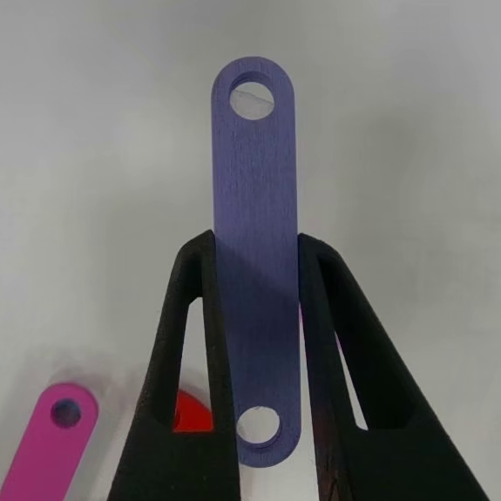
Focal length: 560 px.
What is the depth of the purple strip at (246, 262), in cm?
12.3
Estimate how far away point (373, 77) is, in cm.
19.4
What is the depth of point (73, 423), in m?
0.183
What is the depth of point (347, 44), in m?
0.193
